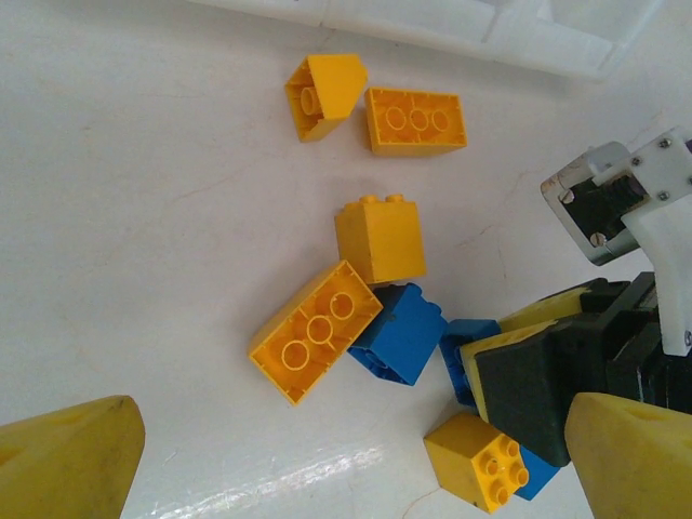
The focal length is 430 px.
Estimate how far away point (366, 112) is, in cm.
24.7
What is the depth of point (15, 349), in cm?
15.8
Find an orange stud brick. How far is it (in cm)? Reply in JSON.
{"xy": [412, 123], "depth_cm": 23.6}
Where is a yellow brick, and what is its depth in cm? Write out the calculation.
Location: (378, 233)
Endpoints: (373, 196), (385, 281)
Span in the image = √((385 − 373)² + (281 − 196)²) = 86 px
Actual span ≈ 4.3 cm
Depth = focal length × actual span ÷ span in the image = 430 × 4.3 ÷ 86 = 21.5 cm
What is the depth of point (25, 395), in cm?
15.8
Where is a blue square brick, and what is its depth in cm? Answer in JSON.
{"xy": [395, 346], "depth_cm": 20.2}
